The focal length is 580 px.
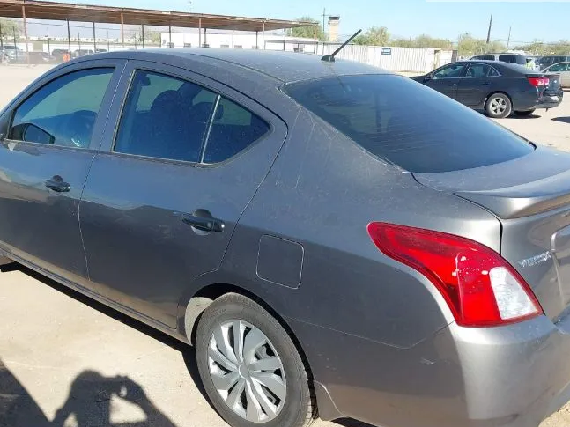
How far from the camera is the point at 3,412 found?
9.38 feet

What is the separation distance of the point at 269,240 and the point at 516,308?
0.96 m

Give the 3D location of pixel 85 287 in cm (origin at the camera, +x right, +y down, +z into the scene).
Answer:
(-121, 45, 346)

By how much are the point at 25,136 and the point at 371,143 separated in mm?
2500

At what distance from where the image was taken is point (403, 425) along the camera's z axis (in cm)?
223

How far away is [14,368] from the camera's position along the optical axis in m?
3.26

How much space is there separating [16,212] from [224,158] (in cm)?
183

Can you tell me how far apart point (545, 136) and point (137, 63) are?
11974 mm

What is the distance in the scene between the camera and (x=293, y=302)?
7.68ft

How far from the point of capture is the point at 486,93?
1651cm

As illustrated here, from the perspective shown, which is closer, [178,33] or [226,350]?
[226,350]

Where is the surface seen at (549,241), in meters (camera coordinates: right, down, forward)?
(0.96, 0.10, 2.16)

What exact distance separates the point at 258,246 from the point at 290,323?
0.34 m

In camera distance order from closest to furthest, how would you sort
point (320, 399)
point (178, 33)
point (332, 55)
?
point (320, 399) < point (332, 55) < point (178, 33)

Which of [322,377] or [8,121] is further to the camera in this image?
[8,121]

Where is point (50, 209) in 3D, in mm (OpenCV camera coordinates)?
(-1402, -27, 3443)

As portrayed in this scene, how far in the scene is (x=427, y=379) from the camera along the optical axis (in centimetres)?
208

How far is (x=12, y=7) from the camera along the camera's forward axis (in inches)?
1183

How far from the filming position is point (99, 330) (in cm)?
373

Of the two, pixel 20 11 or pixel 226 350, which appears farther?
pixel 20 11

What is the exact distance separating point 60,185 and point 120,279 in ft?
2.27

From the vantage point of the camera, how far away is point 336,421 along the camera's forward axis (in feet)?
9.66

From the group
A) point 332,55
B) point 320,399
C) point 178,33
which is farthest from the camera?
point 178,33
